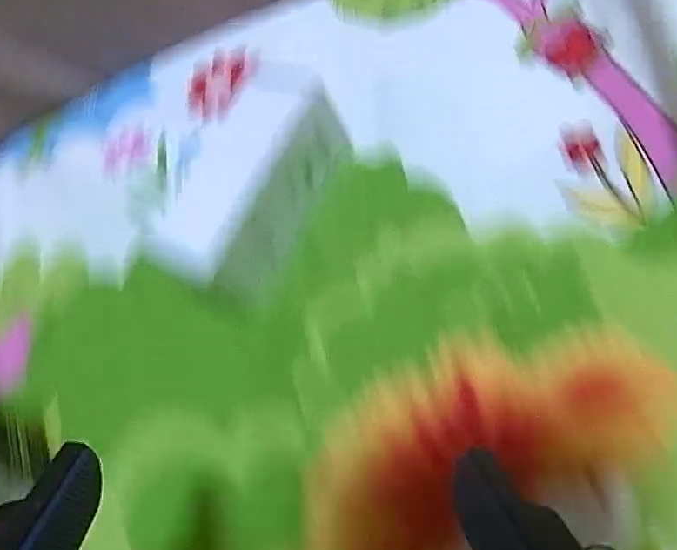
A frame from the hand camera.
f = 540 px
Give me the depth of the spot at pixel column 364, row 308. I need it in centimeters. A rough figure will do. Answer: 18 cm.
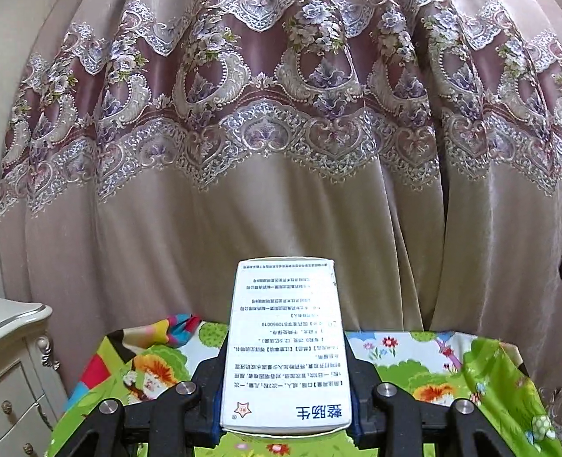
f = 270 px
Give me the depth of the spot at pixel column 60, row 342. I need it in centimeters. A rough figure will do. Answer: 51 cm.
